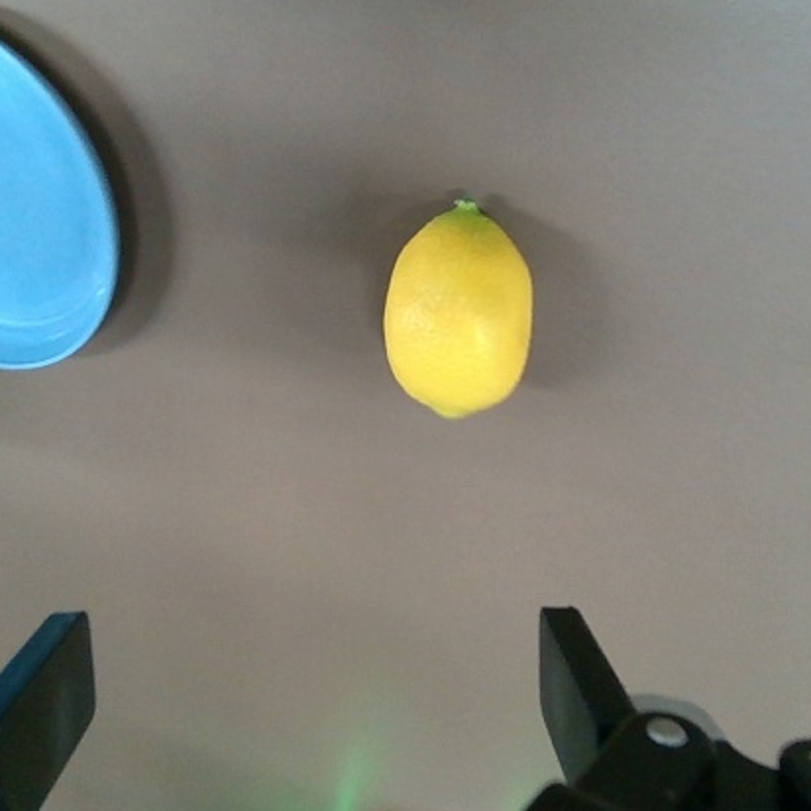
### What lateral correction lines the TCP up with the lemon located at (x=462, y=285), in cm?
4.9 centimetres to the right.

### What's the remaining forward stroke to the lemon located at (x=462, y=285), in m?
Approximately 0.142 metres.

